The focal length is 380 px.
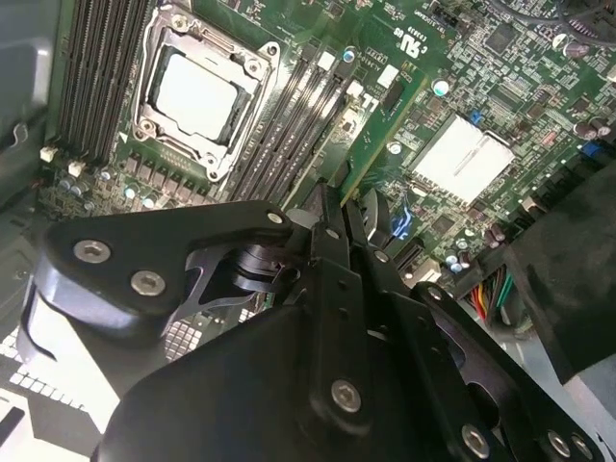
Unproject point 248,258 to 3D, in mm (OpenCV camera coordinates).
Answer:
(-17, 9, 114)

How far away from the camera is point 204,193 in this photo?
27.6 centimetres

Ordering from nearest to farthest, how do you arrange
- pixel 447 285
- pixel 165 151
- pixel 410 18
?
pixel 410 18
pixel 165 151
pixel 447 285

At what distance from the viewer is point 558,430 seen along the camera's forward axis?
85 millimetres

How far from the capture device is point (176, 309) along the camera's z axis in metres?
0.073

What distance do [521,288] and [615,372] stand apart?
0.067 metres

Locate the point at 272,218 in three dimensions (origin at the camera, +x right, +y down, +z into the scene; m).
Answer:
(-0.010, -0.003, 0.118)

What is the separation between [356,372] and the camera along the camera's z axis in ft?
0.233

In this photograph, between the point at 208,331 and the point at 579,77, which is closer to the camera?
the point at 579,77

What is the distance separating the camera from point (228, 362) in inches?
2.73

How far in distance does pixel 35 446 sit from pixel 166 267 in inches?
7.94

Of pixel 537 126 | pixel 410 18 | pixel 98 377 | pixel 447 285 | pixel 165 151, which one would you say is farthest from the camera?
pixel 447 285

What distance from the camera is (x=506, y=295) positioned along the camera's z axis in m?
0.245

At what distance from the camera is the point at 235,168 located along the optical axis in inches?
10.34

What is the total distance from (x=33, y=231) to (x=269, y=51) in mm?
231

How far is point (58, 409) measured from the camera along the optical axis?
0.718 feet

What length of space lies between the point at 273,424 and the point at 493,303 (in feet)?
0.727

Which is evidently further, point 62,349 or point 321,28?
point 321,28

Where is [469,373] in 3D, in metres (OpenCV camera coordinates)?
(0.044, 0.040, 0.103)

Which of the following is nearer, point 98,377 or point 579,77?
point 98,377

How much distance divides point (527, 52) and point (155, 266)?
0.216m

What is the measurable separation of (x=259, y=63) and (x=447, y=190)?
5.41 inches

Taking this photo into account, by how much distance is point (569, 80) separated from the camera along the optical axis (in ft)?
0.670
